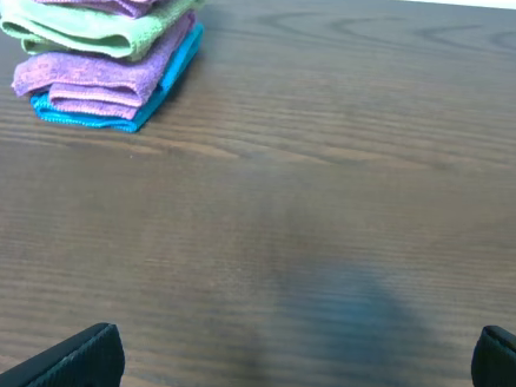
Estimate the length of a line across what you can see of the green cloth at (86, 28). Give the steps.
Physical size ≈ 12.3 cm
Edges: (1, 28), (167, 28)
Apparent size = 167 - 1 = 166 px
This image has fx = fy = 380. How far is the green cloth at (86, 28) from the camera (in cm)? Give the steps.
Distance from the camera = focal length · physical size / apparent size = 380 · 12.3 / 166 = 28.2 cm
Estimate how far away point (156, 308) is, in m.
0.224
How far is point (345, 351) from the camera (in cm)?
21.6
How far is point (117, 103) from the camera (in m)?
0.308
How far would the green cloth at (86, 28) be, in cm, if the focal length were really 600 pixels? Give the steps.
Distance from the camera = focal length · physical size / apparent size = 600 · 12.3 / 166 = 44.5 cm
